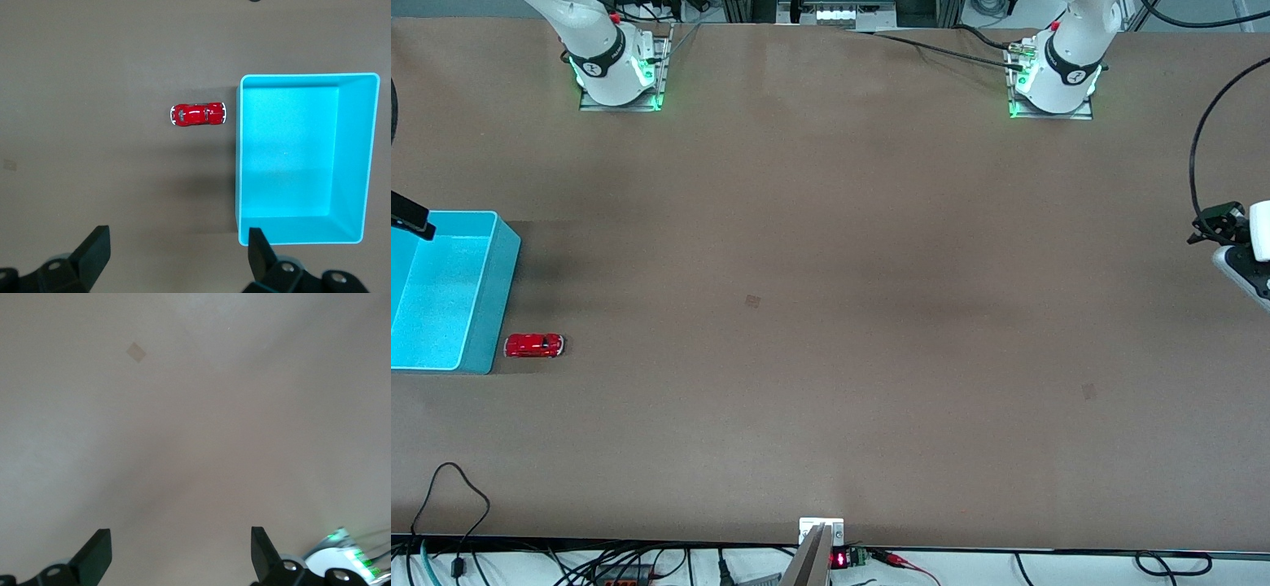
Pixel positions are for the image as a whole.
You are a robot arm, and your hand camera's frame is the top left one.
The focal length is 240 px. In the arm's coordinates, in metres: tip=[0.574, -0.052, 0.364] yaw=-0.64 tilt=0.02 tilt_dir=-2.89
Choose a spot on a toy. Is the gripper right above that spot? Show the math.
Toy: pixel (197, 114)
Spot straight below the gripper: (192, 152)
Error right in the picture ≈ 0.014 m
Error up in the picture ≈ 0.084 m
Picture right, in the arm's axes = (cos(yaw), sin(yaw)) = (cos(-0.64), sin(-0.64)) = (0.802, -0.597)
Picture up, in the arm's axes = (-sin(yaw), cos(yaw)) = (0.597, 0.802)
Move = error right × picture right + error up × picture up = 0.014 × (0.802, -0.597) + 0.084 × (0.597, 0.802) = (0.061, 0.059) m
Goal = tip + move = (0.574, -0.052) + (0.061, 0.059) = (0.635, 0.007) m
Length of the move = √(0.061² + 0.059²) = 0.085 m
Lined up (within 0.02 m)? 0.085 ≥ 0.02, so no
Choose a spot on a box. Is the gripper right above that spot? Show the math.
Box: pixel (287, 158)
Spot straight below the gripper: (192, 152)
Error right in the picture ≈ 0.213 m
Error up in the picture ≈ -0.015 m
Picture right, in the arm's axes = (cos(yaw), sin(yaw)) = (cos(-0.64), sin(-0.64)) = (0.802, -0.597)
Picture up, in the arm's axes = (-sin(yaw), cos(yaw)) = (0.597, 0.802)
Move = error right × picture right + error up × picture up = 0.213 × (0.802, -0.597) + (-0.015) × (0.597, 0.802) = (0.162, -0.139) m
Goal = tip + move = (0.574, -0.052) + (0.162, -0.139) = (0.736, -0.191) m
Length of the move = √(0.162² + (-0.139)²) = 0.213 m
Lined up (within 0.02 m)? 0.213 ≥ 0.02, so no
